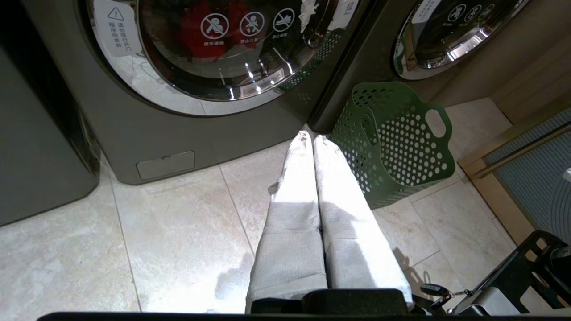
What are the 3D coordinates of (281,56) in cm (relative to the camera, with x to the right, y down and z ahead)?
(-0.4, -26.6, 72.5)

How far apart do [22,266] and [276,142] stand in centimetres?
83.4

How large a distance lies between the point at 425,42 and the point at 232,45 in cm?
64.4

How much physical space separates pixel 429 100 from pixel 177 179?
4.003ft

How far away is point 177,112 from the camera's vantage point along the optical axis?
2.306 feet

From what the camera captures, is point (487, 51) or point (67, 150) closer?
point (67, 150)

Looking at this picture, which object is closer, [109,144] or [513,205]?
[109,144]

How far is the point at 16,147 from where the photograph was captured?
602mm

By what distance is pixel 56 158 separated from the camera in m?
0.69

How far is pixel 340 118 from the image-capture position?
1029 mm

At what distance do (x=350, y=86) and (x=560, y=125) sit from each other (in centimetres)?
74.4

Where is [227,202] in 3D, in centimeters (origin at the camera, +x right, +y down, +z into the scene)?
(-18.9, 13.4, 99.8)

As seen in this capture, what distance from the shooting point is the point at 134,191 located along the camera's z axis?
938 mm

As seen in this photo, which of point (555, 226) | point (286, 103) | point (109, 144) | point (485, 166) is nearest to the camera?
point (109, 144)

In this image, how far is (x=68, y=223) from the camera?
0.85m

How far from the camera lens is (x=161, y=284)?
2.734 ft

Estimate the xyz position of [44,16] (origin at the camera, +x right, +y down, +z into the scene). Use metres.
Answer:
(-0.350, -0.215, 0.430)

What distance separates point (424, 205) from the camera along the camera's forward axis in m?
1.20

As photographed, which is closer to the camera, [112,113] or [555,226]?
[112,113]

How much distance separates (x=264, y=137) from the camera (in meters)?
1.03

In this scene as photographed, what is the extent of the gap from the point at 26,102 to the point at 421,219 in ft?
4.11

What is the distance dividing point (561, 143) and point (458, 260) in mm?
549

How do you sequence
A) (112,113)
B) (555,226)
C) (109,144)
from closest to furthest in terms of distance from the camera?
(112,113) → (109,144) → (555,226)
